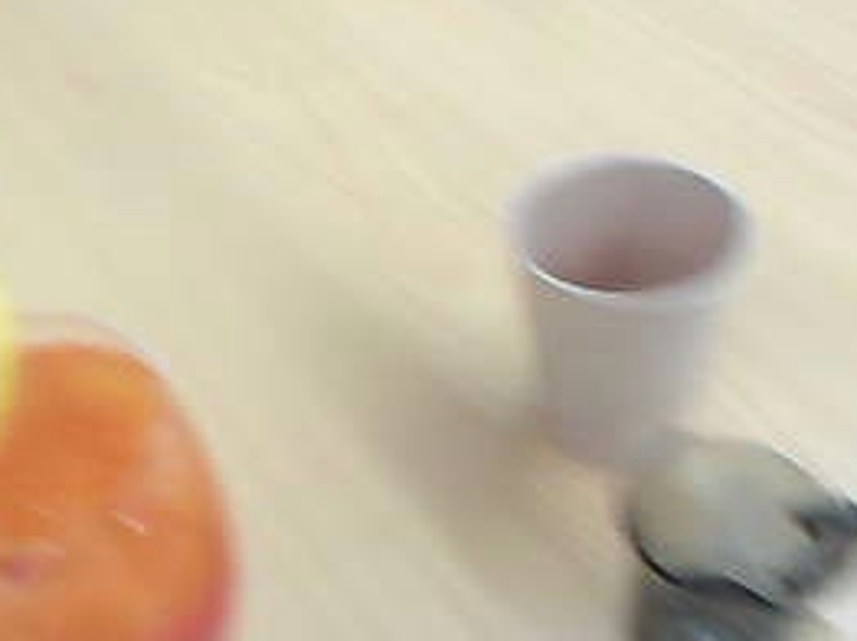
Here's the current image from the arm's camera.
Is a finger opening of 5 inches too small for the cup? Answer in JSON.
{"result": false}
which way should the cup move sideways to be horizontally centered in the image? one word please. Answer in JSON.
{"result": "left"}
